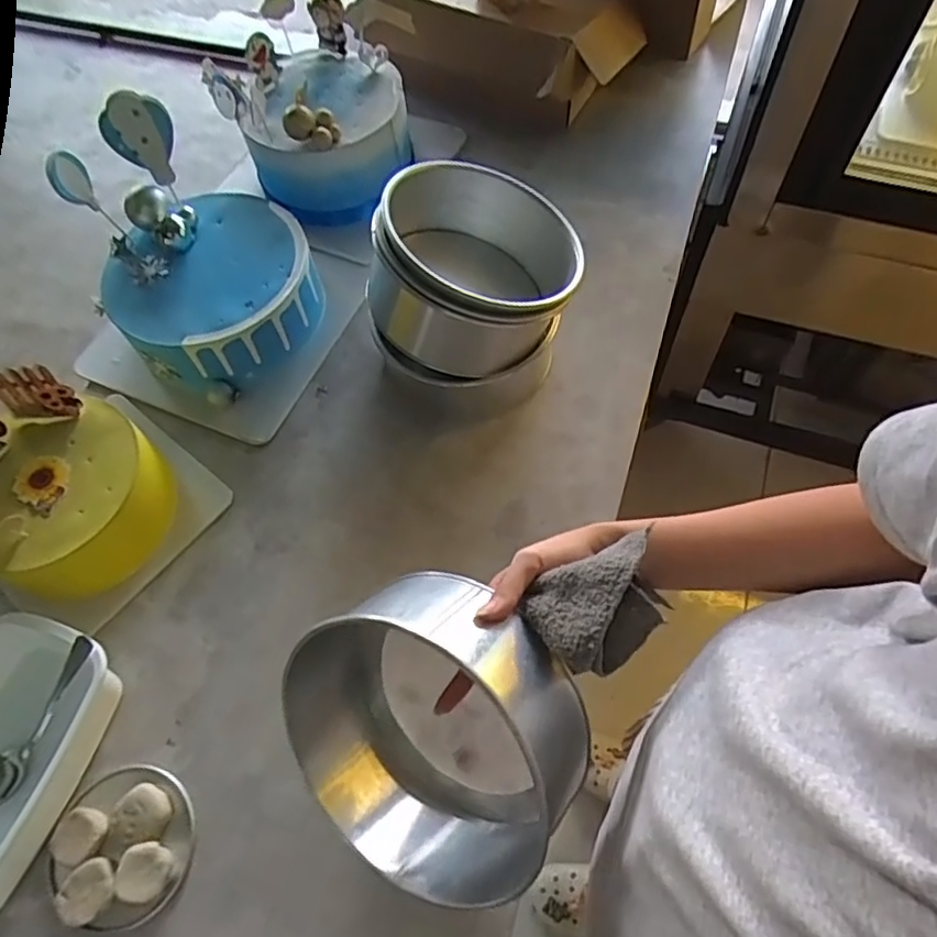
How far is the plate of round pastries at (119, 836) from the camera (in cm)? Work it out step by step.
Edges: (121, 767), (121, 930)
True size ≈ 12.8 cm
Apparent size = 930 − 767 = 163 px
Focal length ≈ 670 px
Distance = focal length × true size / apparent size = 670 × 12.8 / 163 = 52.6 cm
